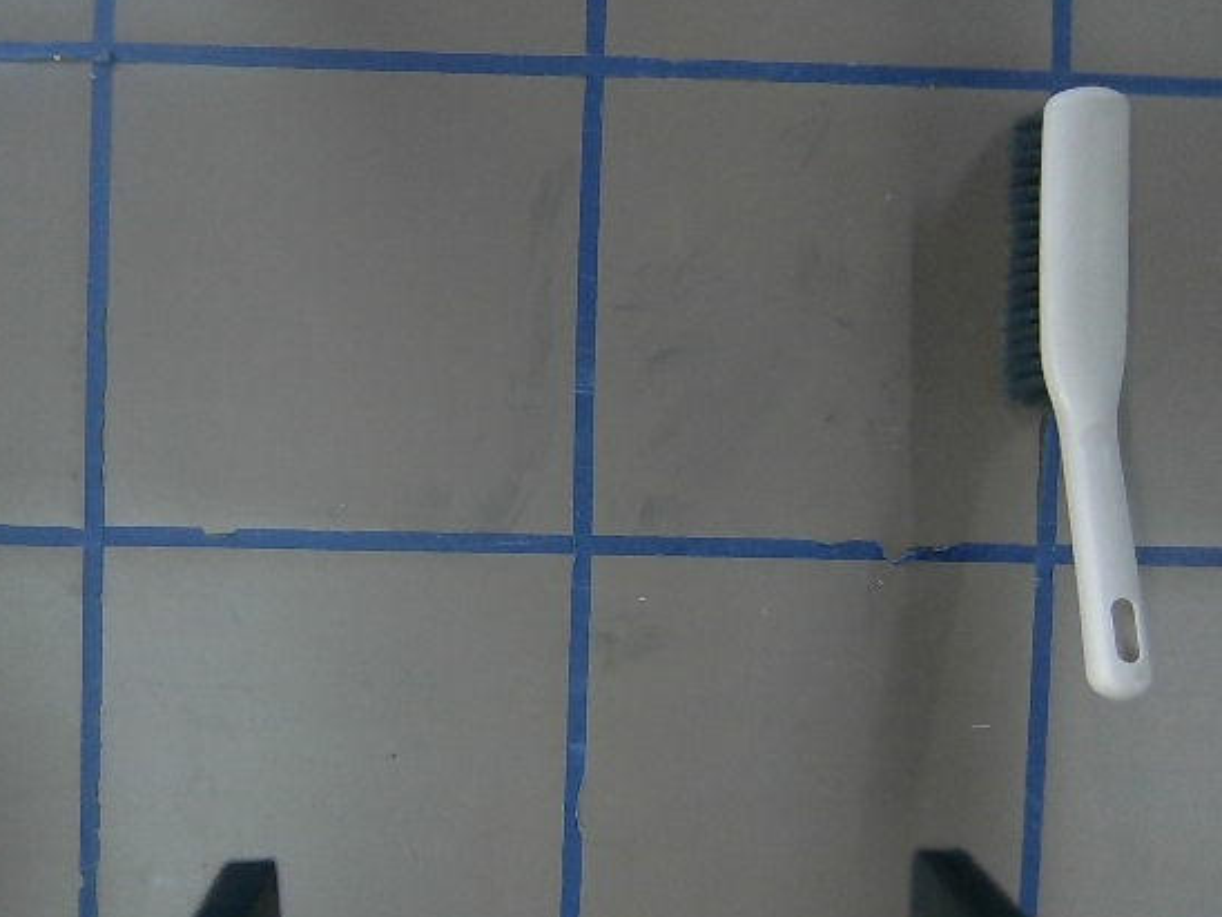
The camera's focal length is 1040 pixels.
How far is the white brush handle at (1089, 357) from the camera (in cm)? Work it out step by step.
True span ~ 26.8 cm
Opposite edges: (1078, 90), (1103, 694)
Span in pixels = sqrt((1103 - 1078)**2 + (694 - 90)**2) = 605 px
Depth = focal length * true span / span in pixels = 1040 * 26.8 / 605 = 46.1 cm
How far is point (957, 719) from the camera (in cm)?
52.5
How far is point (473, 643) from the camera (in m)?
0.52
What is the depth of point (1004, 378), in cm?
51.8
